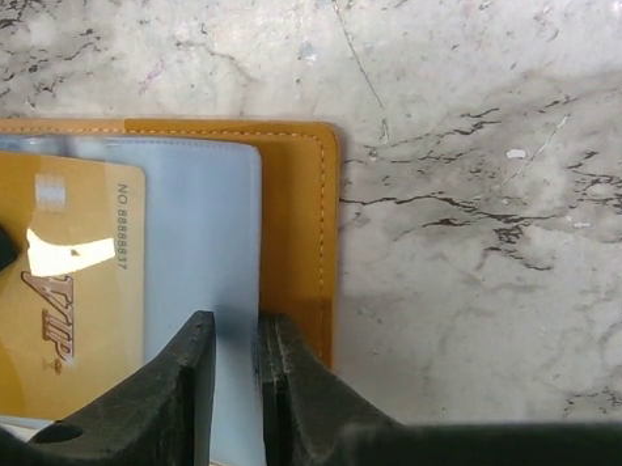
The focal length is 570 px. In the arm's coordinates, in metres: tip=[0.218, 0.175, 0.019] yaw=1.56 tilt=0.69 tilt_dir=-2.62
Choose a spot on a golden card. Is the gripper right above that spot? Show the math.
Golden card: pixel (58, 312)
Going straight down, the gripper lands at: (241, 321)
Error right in the picture ≈ -0.056 m
Error up in the picture ≈ -0.004 m
Picture right, in the arm's axes = (cos(yaw), sin(yaw)) = (cos(1.56), sin(1.56)) = (0.011, 1.000)
Picture up, in the arm's axes = (-sin(yaw), cos(yaw)) = (-1.000, 0.011)
Move = error right × picture right + error up × picture up = -0.056 × (0.011, 1.000) + (-0.004) × (-1.000, 0.011) = (0.003, -0.056) m
Goal = tip + move = (0.218, 0.175) + (0.003, -0.056) = (0.221, 0.119) m
Distance to move = √(0.003² + (-0.056)²) = 0.056 m
Lined up (within 0.02 m)? 0.056 ≥ 0.02, so no
